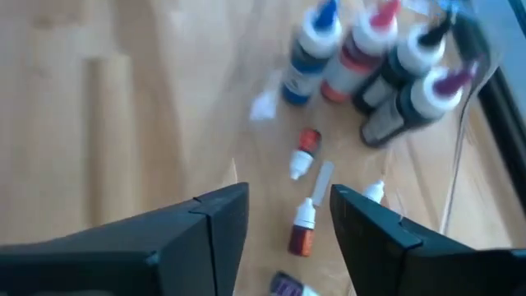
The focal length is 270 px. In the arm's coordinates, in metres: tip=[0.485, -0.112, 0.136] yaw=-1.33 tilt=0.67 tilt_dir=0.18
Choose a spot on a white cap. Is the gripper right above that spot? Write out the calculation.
White cap: at (306, 215)
Spot straight below the gripper: (273, 216)
Offset right in the image ≈ 0.028 m
Offset up in the image ≈ 0.000 m
Image right, in the arm's axes = (cos(yaw), sin(yaw)) = (cos(-1.33), sin(-1.33)) = (0.238, -0.971)
Image up, in the arm's axes = (-sin(yaw), cos(yaw)) = (0.971, 0.238)
Move = offset right · image right + offset up · image up = 0.028 · (0.238, -0.971) + 0.000 · (0.971, 0.238) = (0.007, -0.027) m
New position = tip + move = (0.485, -0.112) + (0.007, -0.027) = (0.492, -0.139) m
Length of the move = √(0.007² + (-0.027)²) = 0.028 m
Lined up (within 0.02 m)? 0.028 ≥ 0.02, so no
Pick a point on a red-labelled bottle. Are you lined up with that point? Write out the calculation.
Red-labelled bottle: at (302, 234)
Spot straight below the gripper: (273, 216)
Offset right in the image ≈ 0.024 m
Offset up in the image ≈ -0.016 m
Image right, in the arm's axes = (cos(yaw), sin(yaw)) = (cos(-1.33), sin(-1.33)) = (0.238, -0.971)
Image up, in the arm's axes = (-sin(yaw), cos(yaw)) = (0.971, 0.238)
Move = offset right · image right + offset up · image up = 0.024 · (0.238, -0.971) + (-0.016) · (0.971, 0.238) = (-0.010, -0.027) m
New position = tip + move = (0.485, -0.112) + (-0.010, -0.027) = (0.475, -0.139) m
Length of the move = √((-0.010)² + (-0.027)²) = 0.029 m
Lined up (within 0.02 m)? 0.029 ≥ 0.02, so no
